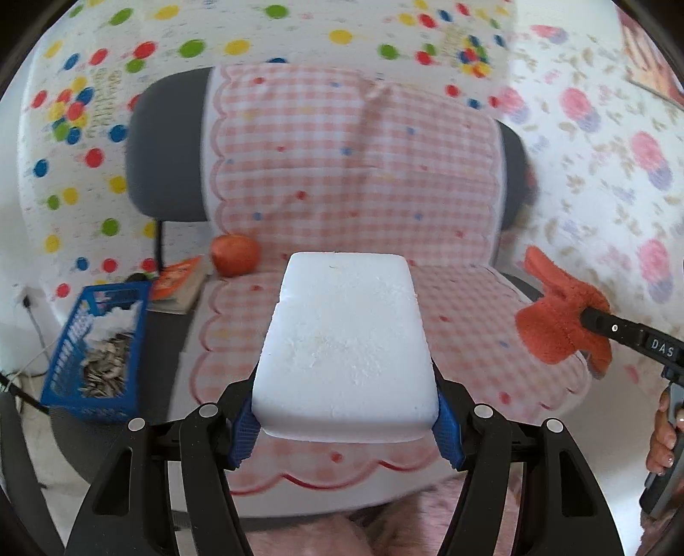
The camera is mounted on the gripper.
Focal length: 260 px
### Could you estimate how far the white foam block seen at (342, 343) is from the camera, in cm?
I'd say 9.9 centimetres.

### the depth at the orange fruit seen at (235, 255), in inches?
Somewhere near 14.9 inches.

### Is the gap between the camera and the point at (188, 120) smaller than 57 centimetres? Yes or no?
yes

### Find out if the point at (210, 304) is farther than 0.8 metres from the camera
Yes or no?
no

